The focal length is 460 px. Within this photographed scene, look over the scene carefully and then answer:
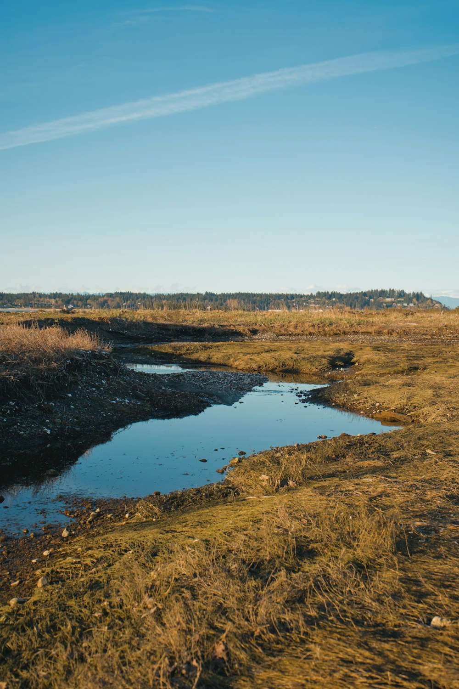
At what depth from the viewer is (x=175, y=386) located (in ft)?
60.8

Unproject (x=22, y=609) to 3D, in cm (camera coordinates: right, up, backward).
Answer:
(-194, -248, -430)

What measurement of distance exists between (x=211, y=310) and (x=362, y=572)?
75.7 m

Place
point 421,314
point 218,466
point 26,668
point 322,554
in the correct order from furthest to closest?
point 421,314 > point 218,466 > point 322,554 > point 26,668

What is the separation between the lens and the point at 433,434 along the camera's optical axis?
33.7 ft

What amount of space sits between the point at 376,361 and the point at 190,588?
2264 cm

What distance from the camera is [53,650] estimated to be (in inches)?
137

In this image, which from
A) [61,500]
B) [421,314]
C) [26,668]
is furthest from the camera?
[421,314]

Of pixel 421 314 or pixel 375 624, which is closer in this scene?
pixel 375 624

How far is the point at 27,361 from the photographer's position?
12.9 metres

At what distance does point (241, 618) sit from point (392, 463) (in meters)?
5.44

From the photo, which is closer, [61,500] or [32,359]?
[61,500]

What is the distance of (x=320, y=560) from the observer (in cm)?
435

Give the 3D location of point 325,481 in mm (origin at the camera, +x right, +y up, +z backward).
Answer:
(1483, -2106, -7090)

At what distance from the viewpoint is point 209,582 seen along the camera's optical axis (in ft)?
13.3

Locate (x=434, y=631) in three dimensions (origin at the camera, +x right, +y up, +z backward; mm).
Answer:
(1469, -2054, -3295)

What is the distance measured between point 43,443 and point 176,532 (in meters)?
6.49

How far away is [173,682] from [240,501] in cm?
381

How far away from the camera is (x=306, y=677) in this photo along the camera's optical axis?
2.95m

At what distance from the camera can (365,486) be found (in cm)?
652

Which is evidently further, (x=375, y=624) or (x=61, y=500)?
(x=61, y=500)

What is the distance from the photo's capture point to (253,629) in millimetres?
3418

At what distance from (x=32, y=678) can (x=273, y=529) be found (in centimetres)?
259
